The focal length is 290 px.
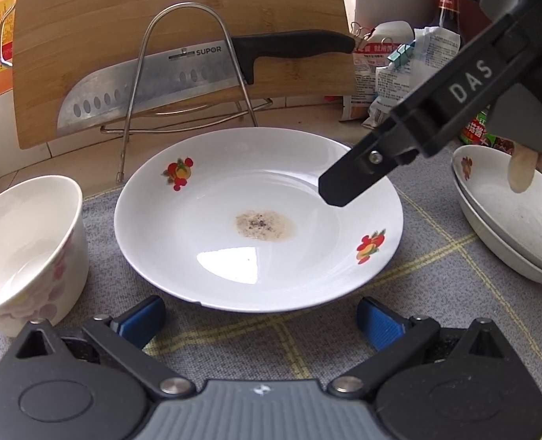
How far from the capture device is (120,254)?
0.565 ft

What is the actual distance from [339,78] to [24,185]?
30.4 centimetres

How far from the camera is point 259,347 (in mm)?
133

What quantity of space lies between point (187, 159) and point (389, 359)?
0.206m

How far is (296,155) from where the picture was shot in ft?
0.783

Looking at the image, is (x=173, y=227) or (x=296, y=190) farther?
(x=296, y=190)

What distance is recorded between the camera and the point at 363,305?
0.132 m

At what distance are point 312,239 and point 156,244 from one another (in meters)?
0.096

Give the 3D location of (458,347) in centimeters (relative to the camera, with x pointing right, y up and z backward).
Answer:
(5.9, -3.9, -7.1)

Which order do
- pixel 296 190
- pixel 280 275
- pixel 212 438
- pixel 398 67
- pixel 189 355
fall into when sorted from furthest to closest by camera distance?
pixel 398 67, pixel 296 190, pixel 280 275, pixel 189 355, pixel 212 438

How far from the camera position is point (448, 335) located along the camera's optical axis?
8.3 centimetres

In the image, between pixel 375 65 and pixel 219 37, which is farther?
pixel 375 65

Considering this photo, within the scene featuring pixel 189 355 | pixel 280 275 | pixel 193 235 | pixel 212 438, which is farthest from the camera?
pixel 193 235

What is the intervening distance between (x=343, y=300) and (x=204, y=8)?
242 mm

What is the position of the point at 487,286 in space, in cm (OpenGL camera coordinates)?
(15.1, -4.5, -15.9)

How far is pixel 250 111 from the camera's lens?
265 mm

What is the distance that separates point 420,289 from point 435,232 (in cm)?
6.2

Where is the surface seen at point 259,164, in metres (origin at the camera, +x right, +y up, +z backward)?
(-0.010, 0.046, -0.240)

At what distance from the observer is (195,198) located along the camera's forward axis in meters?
0.213

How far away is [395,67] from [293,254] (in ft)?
0.917

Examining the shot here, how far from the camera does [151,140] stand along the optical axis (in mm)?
301

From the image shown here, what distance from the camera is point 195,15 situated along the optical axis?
21.4 cm

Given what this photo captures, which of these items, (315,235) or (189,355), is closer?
(189,355)
